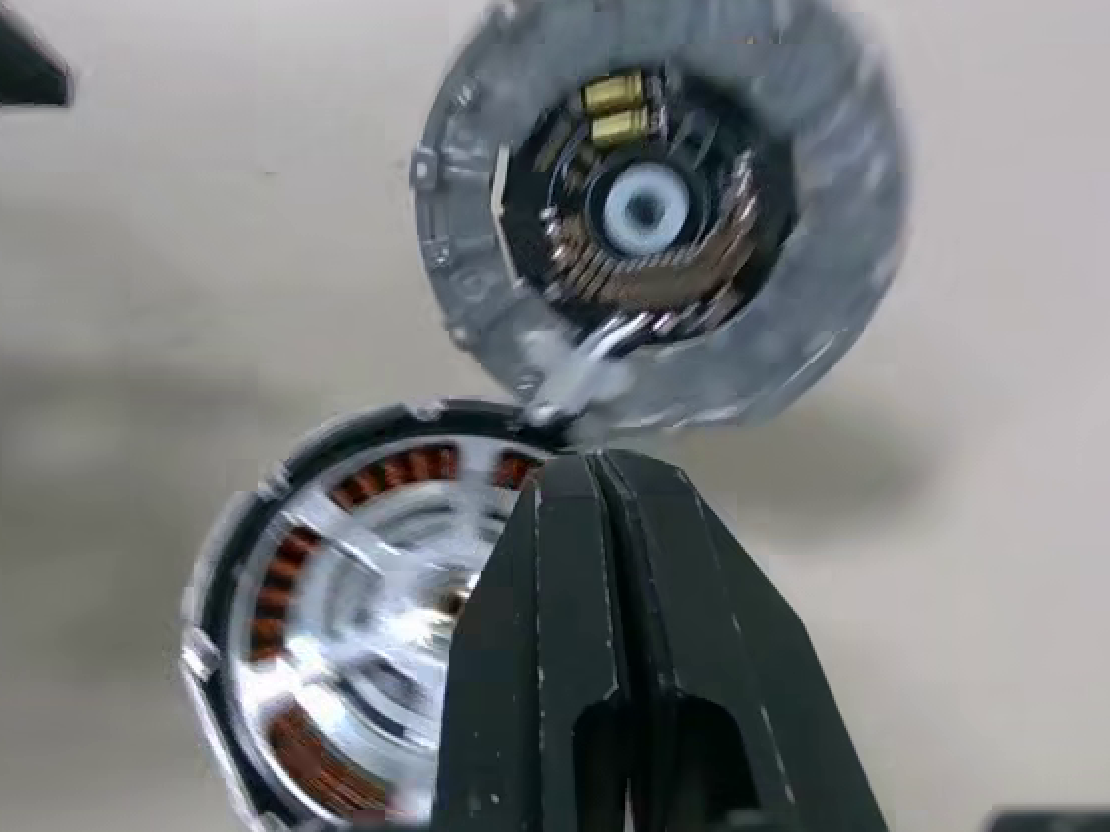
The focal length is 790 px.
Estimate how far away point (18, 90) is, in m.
0.145
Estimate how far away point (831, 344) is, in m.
0.139
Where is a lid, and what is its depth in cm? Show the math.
Pixel: (663, 216)
Endpoints: (415, 200), (903, 169)
Apparent size = sqrt((903 - 415)^2 + (200 - 169)^2) = 489 px
Actual size: about 8.5 cm
Depth = focal length * actual size / apparent size = 790 * 8.5 / 489 = 13.7 cm
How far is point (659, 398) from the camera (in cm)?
14.8
